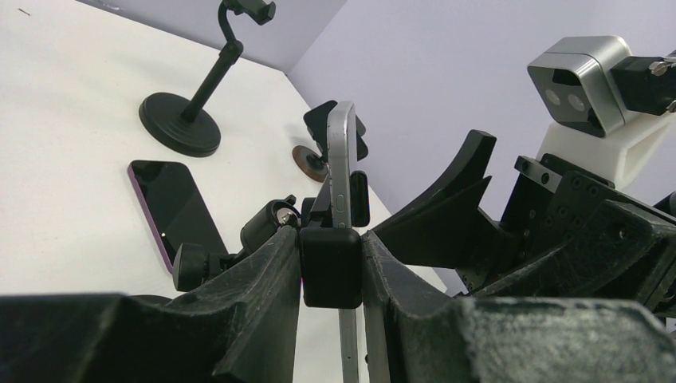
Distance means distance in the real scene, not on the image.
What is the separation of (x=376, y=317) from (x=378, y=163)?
84.8cm

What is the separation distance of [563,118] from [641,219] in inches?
3.23

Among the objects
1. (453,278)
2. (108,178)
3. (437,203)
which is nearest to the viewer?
(437,203)

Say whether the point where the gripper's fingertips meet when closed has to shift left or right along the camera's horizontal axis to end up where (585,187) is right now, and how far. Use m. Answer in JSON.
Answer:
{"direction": "right", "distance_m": 0.116}

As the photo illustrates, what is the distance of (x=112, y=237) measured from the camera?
0.322 meters

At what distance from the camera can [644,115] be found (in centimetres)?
15.2

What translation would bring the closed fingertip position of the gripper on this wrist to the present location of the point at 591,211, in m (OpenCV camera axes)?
(0.115, -0.010, 0.003)

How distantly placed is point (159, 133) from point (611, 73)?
46.0cm

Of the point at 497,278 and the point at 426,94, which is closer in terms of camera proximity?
the point at 497,278

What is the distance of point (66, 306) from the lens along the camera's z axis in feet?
0.111

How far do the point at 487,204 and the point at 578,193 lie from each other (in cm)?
63.2

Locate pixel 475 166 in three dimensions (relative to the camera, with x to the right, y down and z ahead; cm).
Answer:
(8.7, -1.9, 22.5)

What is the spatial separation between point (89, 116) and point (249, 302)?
0.434 metres

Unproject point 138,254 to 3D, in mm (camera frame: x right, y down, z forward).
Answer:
(-196, 56, 329)

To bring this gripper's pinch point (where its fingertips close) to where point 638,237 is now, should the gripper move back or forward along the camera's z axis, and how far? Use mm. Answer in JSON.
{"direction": "back", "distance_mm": 33}

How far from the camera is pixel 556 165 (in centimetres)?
18.9

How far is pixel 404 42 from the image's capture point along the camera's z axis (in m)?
0.814

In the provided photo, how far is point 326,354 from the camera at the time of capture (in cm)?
5.3

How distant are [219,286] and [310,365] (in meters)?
0.028

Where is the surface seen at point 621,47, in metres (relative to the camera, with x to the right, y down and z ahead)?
(0.120, -0.064, 0.147)

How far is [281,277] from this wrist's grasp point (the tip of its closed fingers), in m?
0.057

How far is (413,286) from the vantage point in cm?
8.0

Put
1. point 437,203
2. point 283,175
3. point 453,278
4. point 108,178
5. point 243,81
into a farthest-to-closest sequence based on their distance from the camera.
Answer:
1. point 453,278
2. point 243,81
3. point 283,175
4. point 108,178
5. point 437,203

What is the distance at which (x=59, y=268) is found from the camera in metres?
0.275

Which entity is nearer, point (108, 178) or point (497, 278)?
point (497, 278)

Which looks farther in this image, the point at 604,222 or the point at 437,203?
the point at 437,203

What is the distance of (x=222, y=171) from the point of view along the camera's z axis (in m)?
0.493
